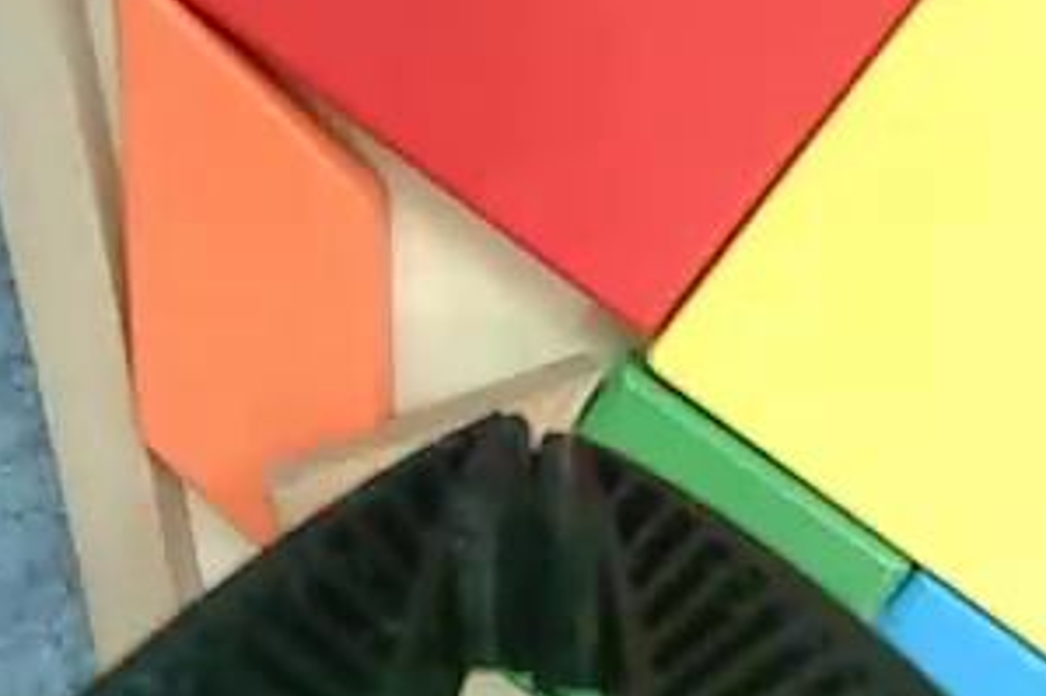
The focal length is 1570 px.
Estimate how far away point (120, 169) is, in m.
0.163
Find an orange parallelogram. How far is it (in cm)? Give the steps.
Position in the image: (253, 278)
Edges: (124, 250), (390, 242)
Apparent size = √((390 − 124)² + (250 − 242)²) = 266 px
Real size ≈ 2.7 cm
Distance = focal length × real size ÷ apparent size = 1570 × 2.7 ÷ 266 = 15.9 cm
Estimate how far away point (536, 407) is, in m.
0.159
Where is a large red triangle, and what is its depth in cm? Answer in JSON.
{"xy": [599, 12], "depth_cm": 15.2}
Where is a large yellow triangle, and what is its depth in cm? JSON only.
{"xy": [984, 278], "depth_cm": 15.4}
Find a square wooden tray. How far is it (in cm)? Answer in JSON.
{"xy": [8, 208], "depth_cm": 16.3}
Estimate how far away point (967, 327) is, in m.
0.154
